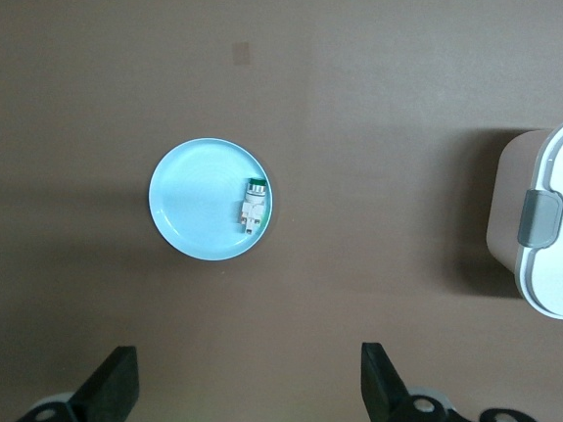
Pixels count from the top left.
In the camera picture, the jaws need to travel toward the blue plate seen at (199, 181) by going up.
Horizontally, the blue plate is offset from the gripper to the left.
Along the gripper's pointing direction, the blue plate lies ahead of the fingertips by sixteen inches.
